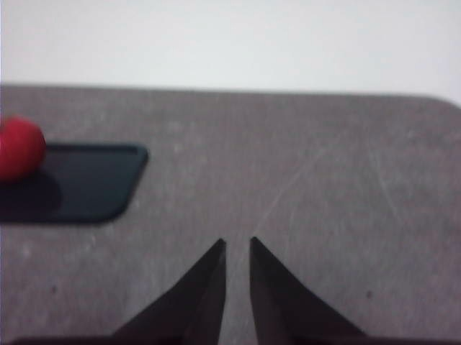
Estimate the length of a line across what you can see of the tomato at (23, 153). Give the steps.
Actual size ~ 6.6 cm
Endpoints: (23, 118), (23, 176)
Apparent size = 176 - 118 = 58 px
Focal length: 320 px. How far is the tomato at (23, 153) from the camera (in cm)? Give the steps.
Distance = focal length * actual size / apparent size = 320 * 6.6 / 58 = 36.4 cm
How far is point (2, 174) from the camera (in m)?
0.339
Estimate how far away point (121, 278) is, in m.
0.266
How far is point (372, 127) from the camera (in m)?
0.562
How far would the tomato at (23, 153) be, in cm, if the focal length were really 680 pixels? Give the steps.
Distance = focal length * actual size / apparent size = 680 * 6.6 / 58 = 77.4 cm
